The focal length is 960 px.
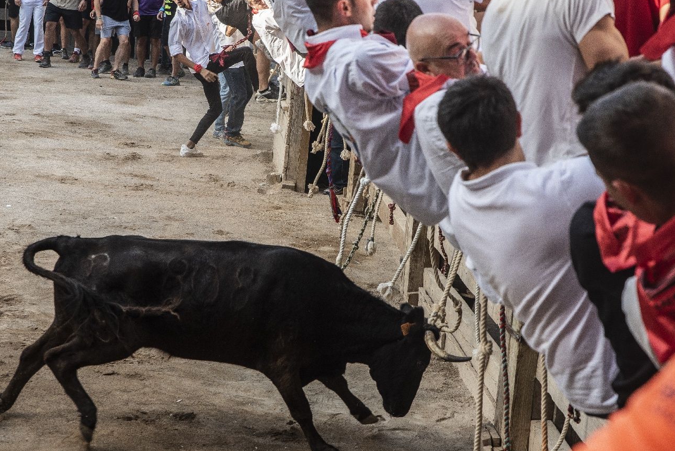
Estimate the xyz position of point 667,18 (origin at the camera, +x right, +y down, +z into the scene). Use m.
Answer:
(0.84, -0.52, 2.49)

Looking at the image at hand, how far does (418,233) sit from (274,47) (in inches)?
194

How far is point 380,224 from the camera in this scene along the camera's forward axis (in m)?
8.62

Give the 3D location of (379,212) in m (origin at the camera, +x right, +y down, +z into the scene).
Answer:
(0.37, -0.12, 8.49)

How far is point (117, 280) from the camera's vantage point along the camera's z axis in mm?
4465

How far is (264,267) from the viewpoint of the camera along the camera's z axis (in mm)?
4516

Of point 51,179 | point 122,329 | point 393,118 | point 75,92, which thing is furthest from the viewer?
point 75,92

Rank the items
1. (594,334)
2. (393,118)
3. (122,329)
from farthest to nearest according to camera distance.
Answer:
1. (122,329)
2. (393,118)
3. (594,334)

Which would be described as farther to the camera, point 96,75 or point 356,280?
point 96,75

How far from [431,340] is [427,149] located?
167cm

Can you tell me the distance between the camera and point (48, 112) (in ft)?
41.0

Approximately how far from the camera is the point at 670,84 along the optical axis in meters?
1.98

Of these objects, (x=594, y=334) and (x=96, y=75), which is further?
(x=96, y=75)

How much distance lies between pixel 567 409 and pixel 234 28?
8.55 metres

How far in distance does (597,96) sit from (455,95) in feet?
1.51

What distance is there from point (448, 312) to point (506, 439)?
2.13m

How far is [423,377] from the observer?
18.3 feet

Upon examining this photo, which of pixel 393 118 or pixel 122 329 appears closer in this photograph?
pixel 393 118

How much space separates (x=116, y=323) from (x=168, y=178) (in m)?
5.46

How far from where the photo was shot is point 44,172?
9400 mm

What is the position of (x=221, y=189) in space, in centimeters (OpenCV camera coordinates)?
(-115, -36, 947)

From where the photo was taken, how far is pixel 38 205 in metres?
8.21

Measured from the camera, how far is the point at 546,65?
280 cm
